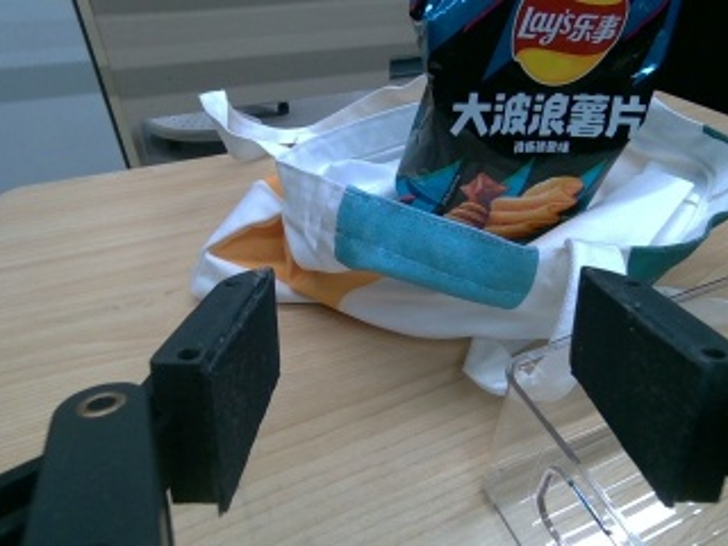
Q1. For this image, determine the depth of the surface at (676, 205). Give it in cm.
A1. The surface at (676, 205) has a depth from the camera of 29.5 centimeters.

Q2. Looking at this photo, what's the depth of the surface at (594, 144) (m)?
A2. The surface at (594, 144) lies at roughly 0.280 meters from the camera.

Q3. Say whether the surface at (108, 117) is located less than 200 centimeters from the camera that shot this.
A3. Yes

